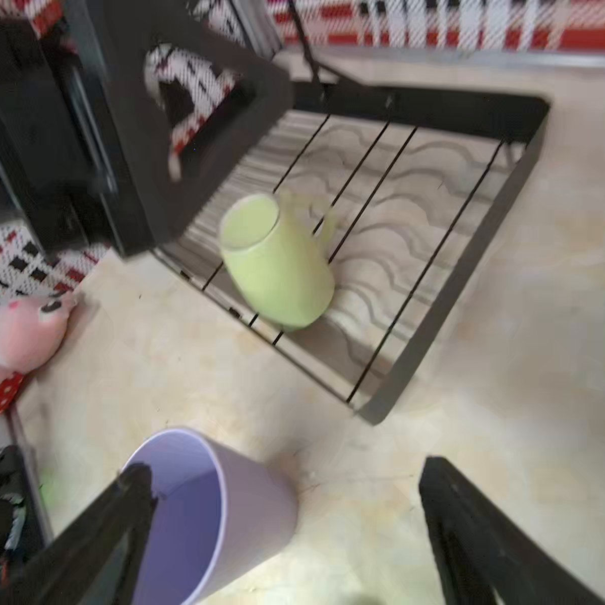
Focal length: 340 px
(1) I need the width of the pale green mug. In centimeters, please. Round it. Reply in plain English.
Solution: The true width of the pale green mug is 9 cm.
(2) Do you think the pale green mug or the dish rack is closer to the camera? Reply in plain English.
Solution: For the pale green mug versus the dish rack, closer to the camera is the pale green mug.
